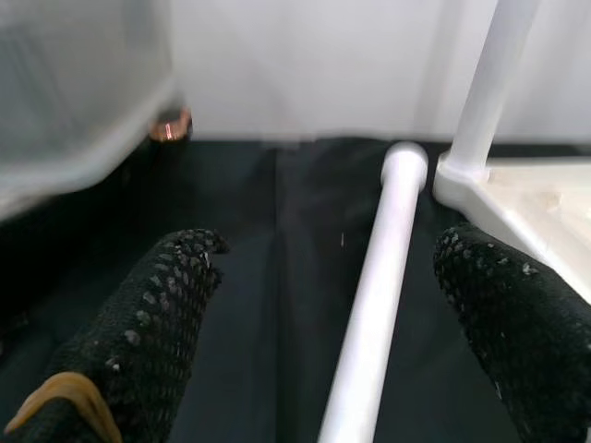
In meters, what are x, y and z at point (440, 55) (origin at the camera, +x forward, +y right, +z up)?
(0.478, 0.185, 0.206)

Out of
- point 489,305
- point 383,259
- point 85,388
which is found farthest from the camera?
point 383,259

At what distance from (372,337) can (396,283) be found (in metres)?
0.052

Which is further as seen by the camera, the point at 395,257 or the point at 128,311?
the point at 395,257

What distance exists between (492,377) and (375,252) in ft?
0.706

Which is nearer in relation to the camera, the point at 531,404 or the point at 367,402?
the point at 531,404

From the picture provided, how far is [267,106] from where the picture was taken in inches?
18.96

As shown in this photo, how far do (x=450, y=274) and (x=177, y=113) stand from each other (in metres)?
0.423

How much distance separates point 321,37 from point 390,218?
0.251 m

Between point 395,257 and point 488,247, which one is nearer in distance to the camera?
point 488,247

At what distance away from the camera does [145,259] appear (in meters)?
0.077

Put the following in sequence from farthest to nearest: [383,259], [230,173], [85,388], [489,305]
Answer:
1. [230,173]
2. [383,259]
3. [489,305]
4. [85,388]

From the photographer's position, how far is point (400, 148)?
525mm

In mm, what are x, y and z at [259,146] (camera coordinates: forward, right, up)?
(519, -50, 97)

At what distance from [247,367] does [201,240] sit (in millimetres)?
184

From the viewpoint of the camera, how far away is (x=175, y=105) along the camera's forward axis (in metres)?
0.454

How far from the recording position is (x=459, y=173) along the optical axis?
383mm

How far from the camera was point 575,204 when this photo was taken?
0.397 metres

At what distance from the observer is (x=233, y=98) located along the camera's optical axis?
0.471 m

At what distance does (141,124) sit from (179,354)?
344mm

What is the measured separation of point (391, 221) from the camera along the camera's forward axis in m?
0.314

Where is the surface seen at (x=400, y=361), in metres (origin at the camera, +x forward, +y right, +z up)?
(0.264, 0.074, -0.103)

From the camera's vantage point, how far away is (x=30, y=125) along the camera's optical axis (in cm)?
24.2
